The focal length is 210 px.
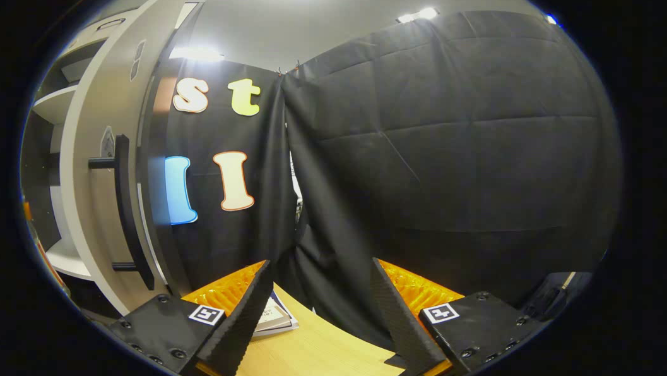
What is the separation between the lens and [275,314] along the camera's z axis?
0.48 metres

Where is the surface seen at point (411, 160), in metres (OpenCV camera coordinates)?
(0.255, -0.097, 0.612)

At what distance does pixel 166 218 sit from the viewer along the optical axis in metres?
0.40

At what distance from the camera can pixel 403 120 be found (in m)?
0.61

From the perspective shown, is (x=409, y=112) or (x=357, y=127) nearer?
(x=409, y=112)

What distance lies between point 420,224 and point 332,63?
0.87 meters

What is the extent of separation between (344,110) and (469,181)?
1.827 ft

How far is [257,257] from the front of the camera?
902 mm

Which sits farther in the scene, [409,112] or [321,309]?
[321,309]

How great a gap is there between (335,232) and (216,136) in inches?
28.68

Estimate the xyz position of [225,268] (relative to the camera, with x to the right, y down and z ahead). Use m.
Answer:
(-0.483, 0.429, 0.754)

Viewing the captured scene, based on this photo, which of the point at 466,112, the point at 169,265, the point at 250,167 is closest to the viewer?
the point at 169,265

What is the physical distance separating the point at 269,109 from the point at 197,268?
0.99 m

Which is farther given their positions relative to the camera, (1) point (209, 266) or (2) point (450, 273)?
(1) point (209, 266)

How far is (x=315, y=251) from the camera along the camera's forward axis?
0.97 meters

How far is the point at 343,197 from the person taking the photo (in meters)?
0.83

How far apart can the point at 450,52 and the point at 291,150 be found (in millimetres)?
903

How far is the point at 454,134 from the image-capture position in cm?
51.0

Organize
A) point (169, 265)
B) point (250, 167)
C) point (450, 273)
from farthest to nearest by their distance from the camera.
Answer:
point (250, 167) > point (450, 273) > point (169, 265)

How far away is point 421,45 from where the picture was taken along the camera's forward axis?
50.5cm

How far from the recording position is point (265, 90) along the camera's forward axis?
986mm

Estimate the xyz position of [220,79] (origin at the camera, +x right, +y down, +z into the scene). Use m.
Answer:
(-0.572, -0.625, 0.762)

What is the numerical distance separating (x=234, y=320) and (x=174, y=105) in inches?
36.86
